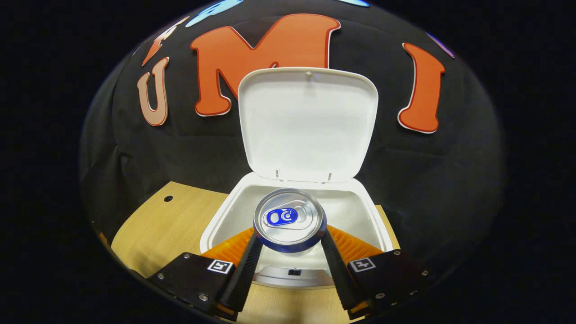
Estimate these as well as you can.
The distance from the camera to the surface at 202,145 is 15.3 inches.
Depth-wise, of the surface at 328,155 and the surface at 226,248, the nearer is the surface at 226,248.
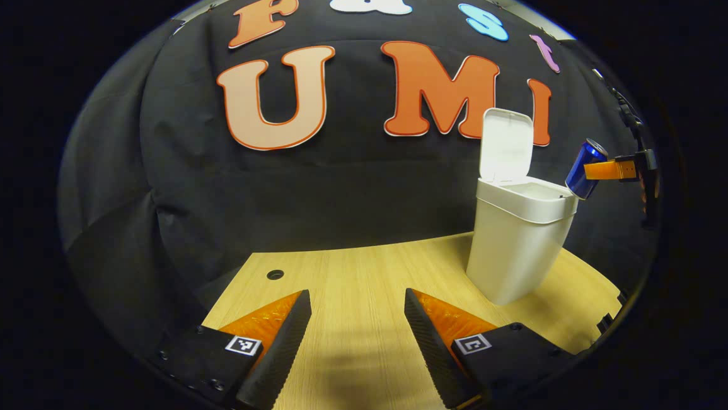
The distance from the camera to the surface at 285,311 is 4.0 inches.
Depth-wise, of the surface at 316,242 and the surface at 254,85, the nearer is the surface at 254,85.
